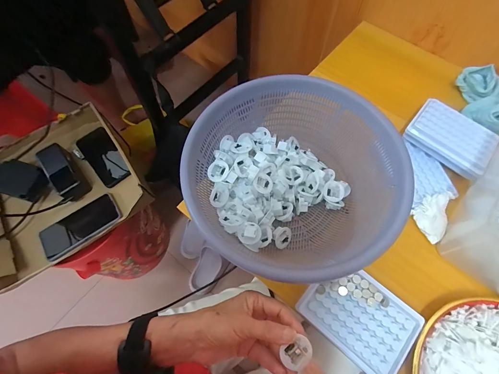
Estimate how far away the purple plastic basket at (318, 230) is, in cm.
39.1
